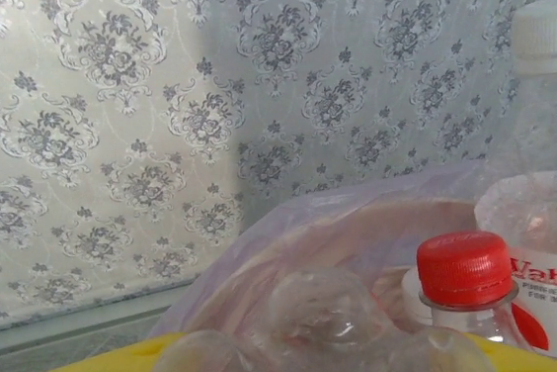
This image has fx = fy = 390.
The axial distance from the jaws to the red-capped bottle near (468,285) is 3.5 cm.
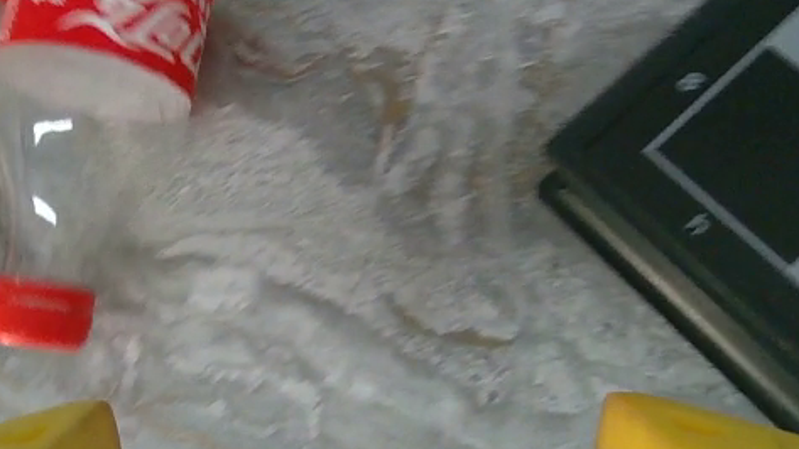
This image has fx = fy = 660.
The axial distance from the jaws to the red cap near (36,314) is 9.1 cm.
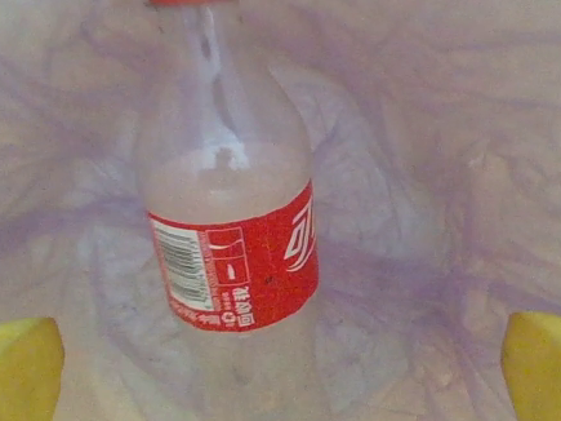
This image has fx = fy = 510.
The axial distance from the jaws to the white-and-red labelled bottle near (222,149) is 7.6 cm.
